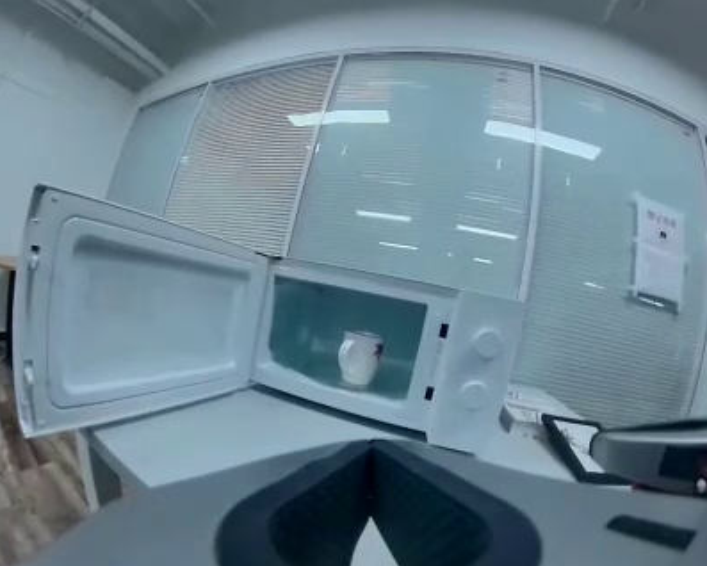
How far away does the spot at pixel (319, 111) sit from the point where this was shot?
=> 137.4 cm
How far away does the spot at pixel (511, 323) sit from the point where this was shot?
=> 34.3 cm
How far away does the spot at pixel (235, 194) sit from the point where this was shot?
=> 145.1 cm
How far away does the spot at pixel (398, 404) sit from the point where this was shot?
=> 41.6 cm
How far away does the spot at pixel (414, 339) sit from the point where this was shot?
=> 46.6 cm
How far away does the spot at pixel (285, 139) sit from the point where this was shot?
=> 140.7 cm
